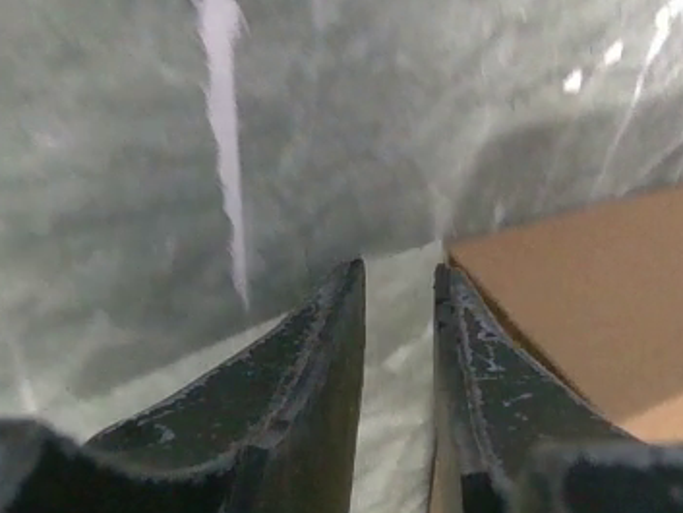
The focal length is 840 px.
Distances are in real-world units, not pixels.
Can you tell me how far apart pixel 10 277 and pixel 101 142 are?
0.078 feet

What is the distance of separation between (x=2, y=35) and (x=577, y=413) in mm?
83

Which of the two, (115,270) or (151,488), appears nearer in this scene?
(151,488)

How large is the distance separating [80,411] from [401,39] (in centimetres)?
8.0

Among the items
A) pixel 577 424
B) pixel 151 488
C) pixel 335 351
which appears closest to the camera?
pixel 151 488

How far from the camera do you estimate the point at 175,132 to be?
125 millimetres

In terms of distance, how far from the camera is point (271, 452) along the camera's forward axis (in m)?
0.07

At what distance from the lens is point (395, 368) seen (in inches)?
6.90

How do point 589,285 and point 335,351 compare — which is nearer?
point 335,351

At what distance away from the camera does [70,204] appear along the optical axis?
124mm

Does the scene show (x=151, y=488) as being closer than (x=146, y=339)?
Yes

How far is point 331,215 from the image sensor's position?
0.480 feet

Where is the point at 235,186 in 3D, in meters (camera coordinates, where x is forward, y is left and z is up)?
(0.135, 0.017, 0.011)

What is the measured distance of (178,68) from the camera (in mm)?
120

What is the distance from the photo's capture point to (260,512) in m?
0.07

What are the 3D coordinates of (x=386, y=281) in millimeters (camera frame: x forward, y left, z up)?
(161, -9, -5)

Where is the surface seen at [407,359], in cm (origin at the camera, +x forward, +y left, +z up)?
(17.5, -1.4, -2.1)

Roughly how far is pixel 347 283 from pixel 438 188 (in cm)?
3.1

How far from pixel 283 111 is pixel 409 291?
50mm

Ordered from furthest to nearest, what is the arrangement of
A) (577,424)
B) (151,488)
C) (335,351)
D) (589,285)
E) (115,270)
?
(589,285)
(115,270)
(335,351)
(577,424)
(151,488)

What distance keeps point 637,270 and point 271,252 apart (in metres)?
0.07

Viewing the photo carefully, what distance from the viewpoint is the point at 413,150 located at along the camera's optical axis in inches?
5.80

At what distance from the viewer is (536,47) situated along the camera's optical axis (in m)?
0.15
